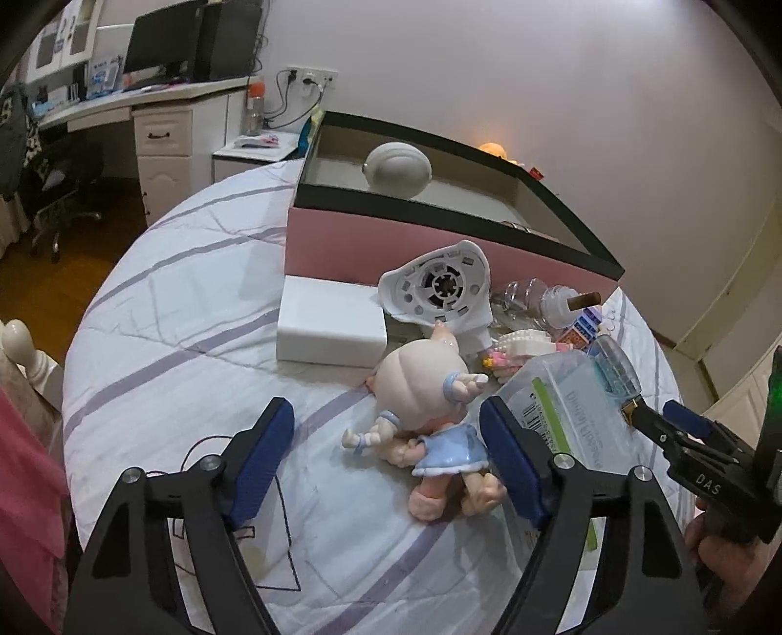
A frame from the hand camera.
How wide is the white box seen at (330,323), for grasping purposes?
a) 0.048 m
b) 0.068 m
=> a
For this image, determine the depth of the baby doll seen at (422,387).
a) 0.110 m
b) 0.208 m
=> a
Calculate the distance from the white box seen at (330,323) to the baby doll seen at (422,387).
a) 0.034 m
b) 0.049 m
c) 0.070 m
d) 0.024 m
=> b
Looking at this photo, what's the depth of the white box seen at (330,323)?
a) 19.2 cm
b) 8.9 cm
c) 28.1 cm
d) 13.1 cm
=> d
